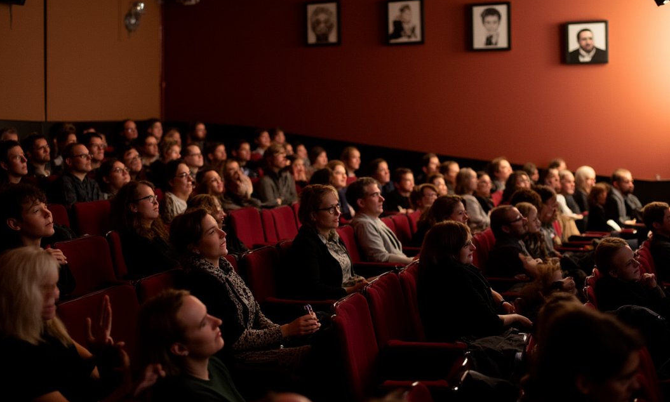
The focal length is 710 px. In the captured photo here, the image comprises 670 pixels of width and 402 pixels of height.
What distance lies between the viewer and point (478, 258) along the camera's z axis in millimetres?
4111

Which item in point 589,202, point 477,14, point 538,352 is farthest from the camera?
point 477,14

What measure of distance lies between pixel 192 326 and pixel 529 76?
7183mm

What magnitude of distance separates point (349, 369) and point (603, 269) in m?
1.45

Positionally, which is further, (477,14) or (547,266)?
(477,14)

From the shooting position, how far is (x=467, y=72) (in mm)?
8443

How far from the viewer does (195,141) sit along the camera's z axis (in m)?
8.66

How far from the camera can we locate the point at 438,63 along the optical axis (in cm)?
854

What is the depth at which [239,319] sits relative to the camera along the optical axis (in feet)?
8.72

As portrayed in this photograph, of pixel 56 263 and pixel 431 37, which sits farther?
pixel 431 37

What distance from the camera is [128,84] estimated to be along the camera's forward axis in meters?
9.06

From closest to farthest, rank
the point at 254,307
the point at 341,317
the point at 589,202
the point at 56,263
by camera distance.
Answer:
the point at 56,263 → the point at 341,317 → the point at 254,307 → the point at 589,202

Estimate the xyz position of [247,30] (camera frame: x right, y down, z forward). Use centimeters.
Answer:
(-114, -224, 939)

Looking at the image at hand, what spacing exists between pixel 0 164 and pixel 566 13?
242 inches

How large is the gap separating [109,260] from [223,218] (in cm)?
68

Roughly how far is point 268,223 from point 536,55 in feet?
15.4

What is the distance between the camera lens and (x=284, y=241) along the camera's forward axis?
12.1ft

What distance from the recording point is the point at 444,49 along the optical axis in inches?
334

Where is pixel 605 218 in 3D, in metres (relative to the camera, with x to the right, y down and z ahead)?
(2.52, 0.16, 6.59)

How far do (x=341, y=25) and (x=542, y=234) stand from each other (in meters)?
5.08

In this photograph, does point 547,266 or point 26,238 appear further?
point 547,266

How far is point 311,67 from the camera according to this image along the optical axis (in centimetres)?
915

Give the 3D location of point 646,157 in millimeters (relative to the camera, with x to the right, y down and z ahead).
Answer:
(3482, -491, 7925)
